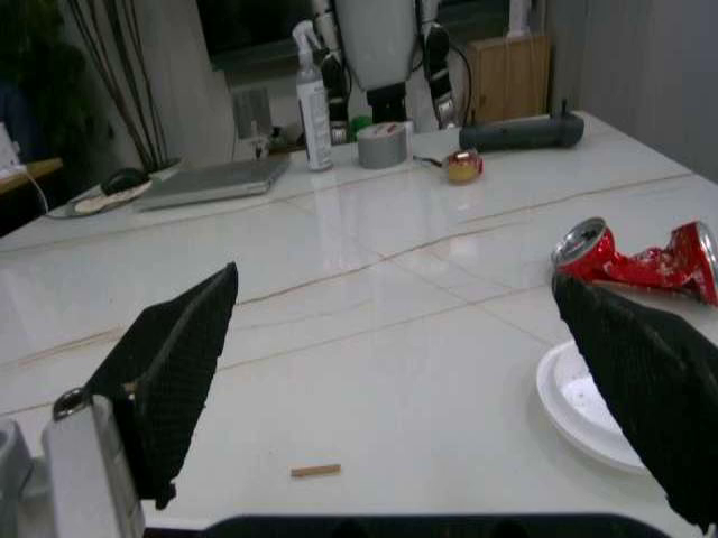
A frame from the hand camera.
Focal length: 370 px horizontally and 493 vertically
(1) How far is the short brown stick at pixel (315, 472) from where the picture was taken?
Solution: Looks like 10.2 in.
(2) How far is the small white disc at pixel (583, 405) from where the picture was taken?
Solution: Looks like 10.1 in.
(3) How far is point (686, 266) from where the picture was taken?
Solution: Looks like 12.0 in.
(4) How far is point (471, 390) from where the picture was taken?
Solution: Looks like 11.4 in.
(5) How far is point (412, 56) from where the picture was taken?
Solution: Looks like 37.2 in.
